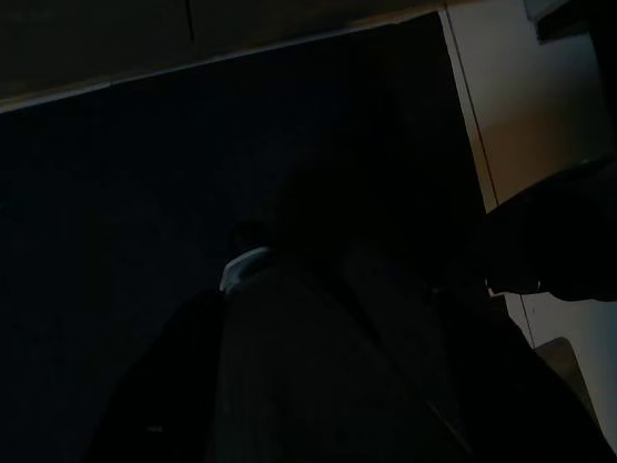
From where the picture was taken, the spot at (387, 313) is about 65 cm away.
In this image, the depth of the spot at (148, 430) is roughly 7 cm.
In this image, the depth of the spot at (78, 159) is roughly 58 cm.
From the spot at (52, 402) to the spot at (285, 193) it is 41 cm.
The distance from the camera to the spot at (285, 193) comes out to 62 cm.
